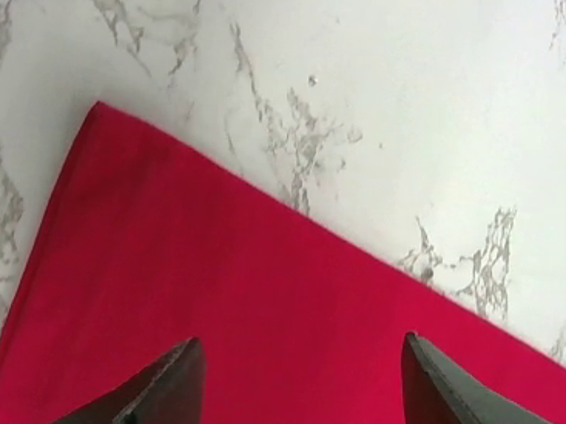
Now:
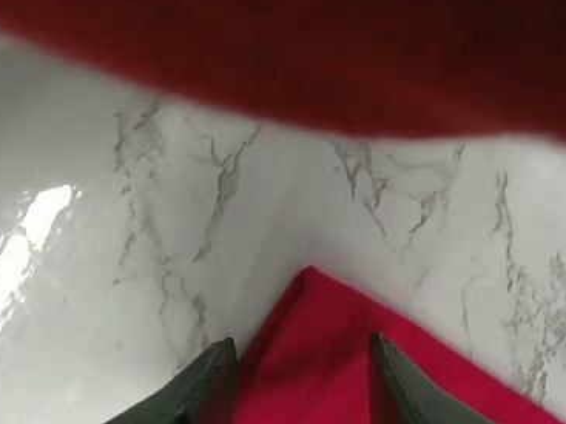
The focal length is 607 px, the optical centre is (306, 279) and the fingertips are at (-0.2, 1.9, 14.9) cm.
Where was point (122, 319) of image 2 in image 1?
out of view
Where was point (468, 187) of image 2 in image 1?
[210, 35]
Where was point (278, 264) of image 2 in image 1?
[62, 100]
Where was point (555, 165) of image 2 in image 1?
[274, 19]
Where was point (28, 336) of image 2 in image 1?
out of view
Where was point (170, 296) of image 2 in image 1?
out of view
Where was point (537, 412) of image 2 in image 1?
[307, 222]
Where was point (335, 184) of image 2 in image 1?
[99, 32]
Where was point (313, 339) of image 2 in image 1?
[107, 168]
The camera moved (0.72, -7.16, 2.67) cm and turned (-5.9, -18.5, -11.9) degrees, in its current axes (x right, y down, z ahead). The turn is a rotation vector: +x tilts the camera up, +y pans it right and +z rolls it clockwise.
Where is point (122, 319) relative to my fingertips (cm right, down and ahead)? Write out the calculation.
In image 1: out of view, so can't triangulate
Estimated depth ~ 14.7 cm
Right of the camera = (x - centre x) * depth / focal length = (122 - 306) * 14.7 / 607 = -4.5 cm
Down from the camera = (y - centre y) * depth / focal length = (319 - 279) * 14.7 / 607 = 1.0 cm
Offset = (right, down, depth) - fingertips = (-4.5, 1.0, 14.7) - (-0.2, 1.9, 14.9) = (-4.3, -0.9, -0.2) cm
Between the fingers? maybe
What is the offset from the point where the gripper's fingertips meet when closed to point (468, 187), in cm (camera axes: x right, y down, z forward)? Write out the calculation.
In image 1: (210, 35)
Lens distortion: small
Corrected for the turn = (210, 35) rotated by (5.9, 18.5, 11.9) degrees = (470, -40)
Shift in y = -40 - 187 = -227 px
Pixels from centre = -40 - 279 = -319 px
Depth = (focal length * move down - pixels from centre * move ahead) / shift = (607 * (-7.16) - (-319) * 2.67) / (-227) = (-4346.12 - (-851.73)) / (-227) = -3494.39 / (-227) = 15.4 cm
Right of the camera = (x - centre x) * depth / focal length = (468 - 306) * 15.4 / 607 = 4.1 cm
Down from the camera = (y - centre y) * depth / focal length = (187 - 279) * 15.4 / 607 = -2.3 cm
Offset = (right, down, depth) - fingertips = (4.1, -2.3, 15.4) - (-0.2, 1.9, 14.9) = (4.3, -4.2, 0.5) cm
Between the fingers? no
